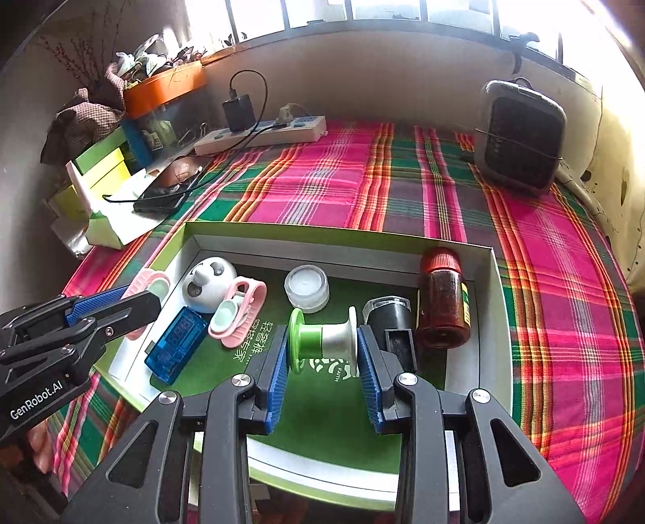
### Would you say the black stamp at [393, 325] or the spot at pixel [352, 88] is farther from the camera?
the spot at pixel [352, 88]

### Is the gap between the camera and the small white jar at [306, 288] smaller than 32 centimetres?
yes

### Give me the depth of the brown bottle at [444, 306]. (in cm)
11.7 centimetres

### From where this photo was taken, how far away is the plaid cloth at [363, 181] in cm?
25.7 centimetres

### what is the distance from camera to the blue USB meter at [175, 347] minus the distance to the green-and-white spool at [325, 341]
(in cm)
3.0 centimetres

